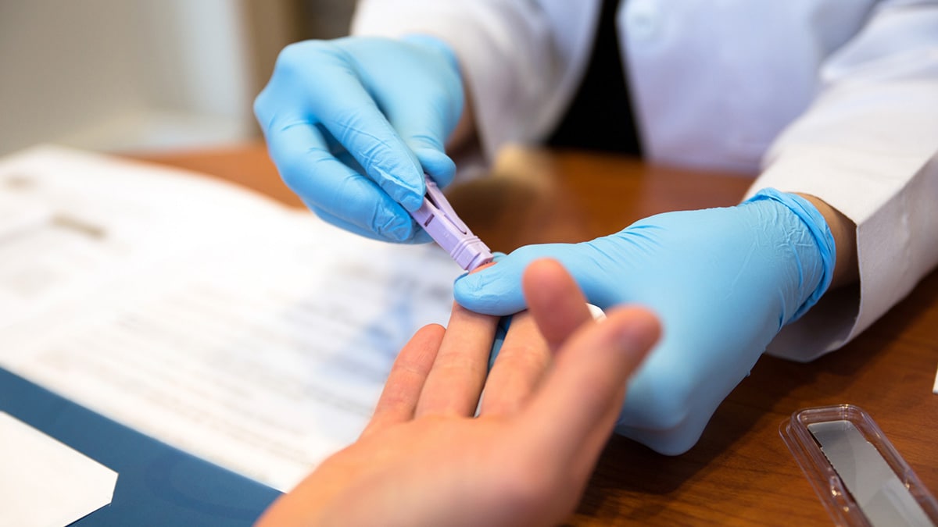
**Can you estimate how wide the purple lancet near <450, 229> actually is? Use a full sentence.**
The width of the purple lancet near <450, 229> is 0.015 meters.

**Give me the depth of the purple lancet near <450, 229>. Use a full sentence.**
The camera's distance to the purple lancet near <450, 229> comes out to 0.382 meters.

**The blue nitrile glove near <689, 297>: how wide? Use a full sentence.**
The width across the blue nitrile glove near <689, 297> works out to 0.090 meters.

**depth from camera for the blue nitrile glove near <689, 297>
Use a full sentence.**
The z-distance from the camera to the blue nitrile glove near <689, 297> is 0.330 meters.

